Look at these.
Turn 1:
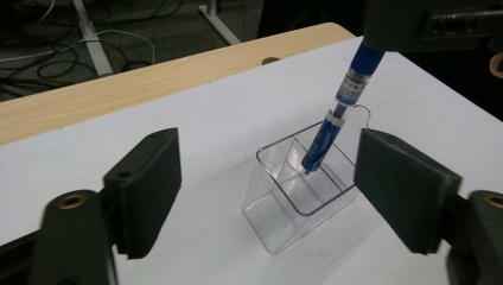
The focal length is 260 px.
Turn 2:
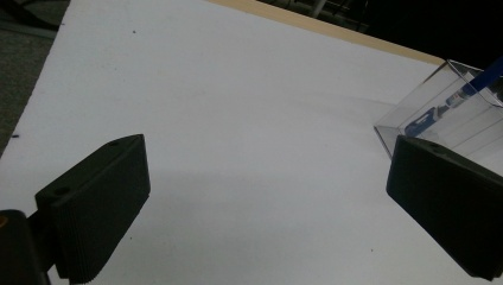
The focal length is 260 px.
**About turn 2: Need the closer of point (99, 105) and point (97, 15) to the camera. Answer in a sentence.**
Of point (99, 105) and point (97, 15), the camera is closer to point (99, 105).

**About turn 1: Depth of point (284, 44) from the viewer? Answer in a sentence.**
Looking through the camera, point (284, 44) is about 52.0 centimeters away.

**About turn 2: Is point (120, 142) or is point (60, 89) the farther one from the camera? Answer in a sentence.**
Between point (120, 142) and point (60, 89), the one lying at greater depth is point (60, 89).

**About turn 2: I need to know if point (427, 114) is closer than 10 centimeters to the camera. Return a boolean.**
False

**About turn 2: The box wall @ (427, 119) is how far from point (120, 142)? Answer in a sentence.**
The estimated distance from the box wall @ (427, 119) to point (120, 142) is 28.1 centimeters.

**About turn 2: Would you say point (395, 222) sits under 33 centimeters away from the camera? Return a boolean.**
True

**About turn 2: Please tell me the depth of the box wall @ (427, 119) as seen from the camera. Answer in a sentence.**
The box wall @ (427, 119) has a depth from the camera of 25.7 centimeters.

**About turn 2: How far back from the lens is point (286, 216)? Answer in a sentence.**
The range from the camera to point (286, 216) is 19.9 centimeters.

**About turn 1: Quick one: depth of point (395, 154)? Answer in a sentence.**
Point (395, 154) is at a depth of 8.6 centimeters.

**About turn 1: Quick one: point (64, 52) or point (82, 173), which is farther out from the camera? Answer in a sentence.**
Of point (82, 173) and point (64, 52), the more distant from the viewpoint is point (64, 52).

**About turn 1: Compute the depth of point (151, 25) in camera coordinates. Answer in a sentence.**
The image puts point (151, 25) at a depth of 159.7 centimeters.

